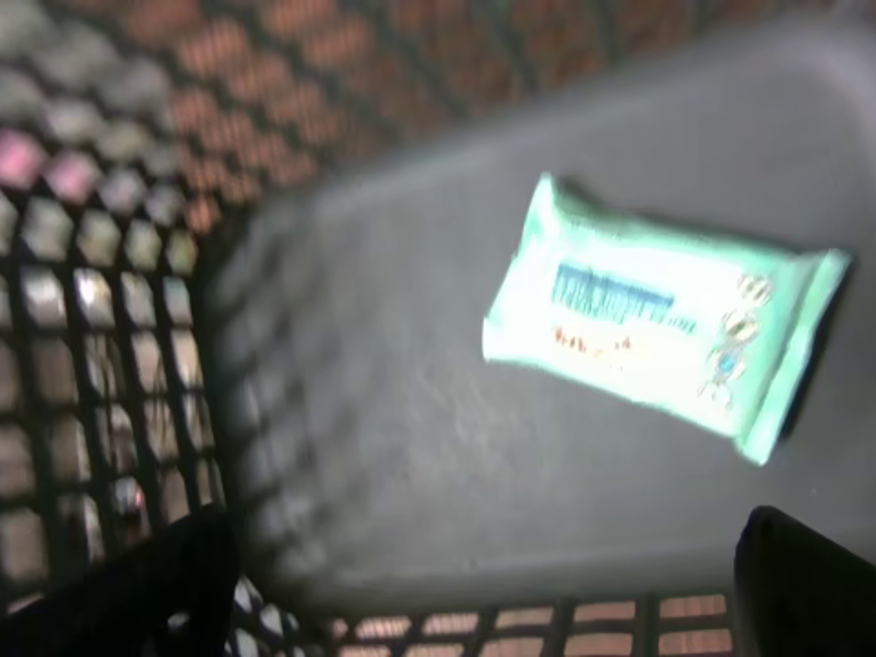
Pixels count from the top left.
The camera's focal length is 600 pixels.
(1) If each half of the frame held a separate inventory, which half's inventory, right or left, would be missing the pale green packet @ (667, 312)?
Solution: left
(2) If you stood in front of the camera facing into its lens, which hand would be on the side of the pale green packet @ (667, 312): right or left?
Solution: left
